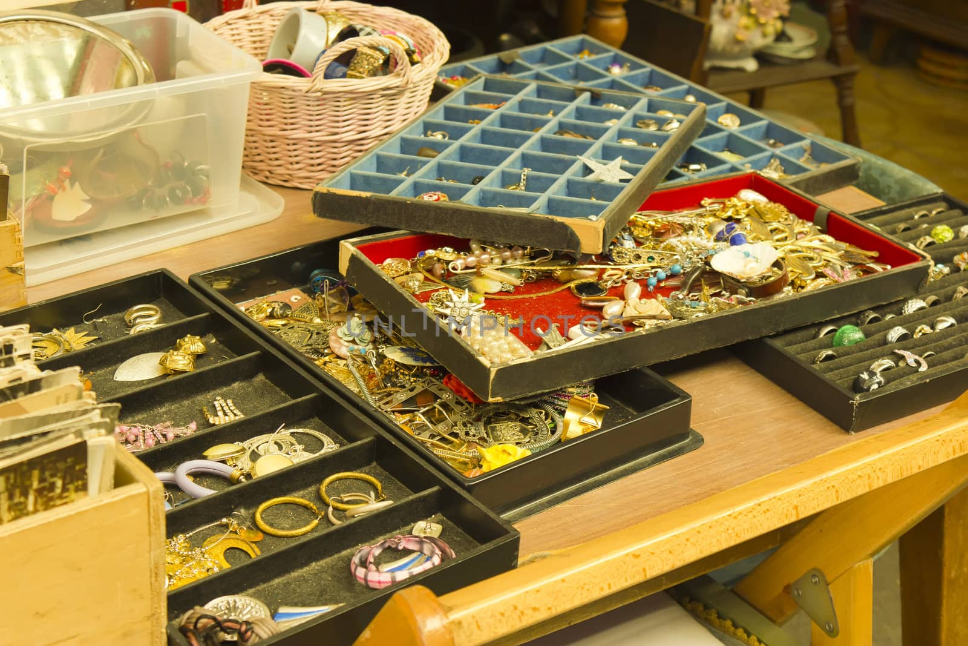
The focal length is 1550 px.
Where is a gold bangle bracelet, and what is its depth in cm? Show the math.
Position in the image: (288, 502)
Endpoints: (256, 517), (322, 515)
Apparent span = sqrt((322 - 256)^2 + (517 - 515)^2) = 66 px
Physical span: about 4.9 cm
Distance = focal length * physical span / apparent span = 1550 * 4.9 / 66 = 115.1 cm
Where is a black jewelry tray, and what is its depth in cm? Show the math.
Position in the image: (533, 476)
Endpoints: (193, 278), (692, 448)
Apparent span = sqrt((692 - 193)^2 + (448 - 278)^2) = 527 px
Physical span: about 42.0 cm
Distance = focal length * physical span / apparent span = 1550 * 42.0 / 527 = 123.5 cm
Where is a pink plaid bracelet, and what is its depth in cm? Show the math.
Position in the image: (402, 544)
Endpoints: (349, 571), (449, 547)
Apparent span = sqrt((449 - 349)^2 + (571 - 547)^2) = 103 px
Physical span: about 7.4 cm
Distance = focal length * physical span / apparent span = 1550 * 7.4 / 103 = 111.4 cm
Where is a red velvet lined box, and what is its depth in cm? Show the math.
Position in the image: (630, 343)
Endpoints: (398, 324), (925, 270)
Apparent span = sqrt((925 - 398)^2 + (324 - 270)^2) = 530 px
Physical span: about 45.0 cm
Distance = focal length * physical span / apparent span = 1550 * 45.0 / 530 = 131.6 cm
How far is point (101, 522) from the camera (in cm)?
95.8
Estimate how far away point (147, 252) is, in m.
1.465
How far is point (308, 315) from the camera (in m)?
1.410
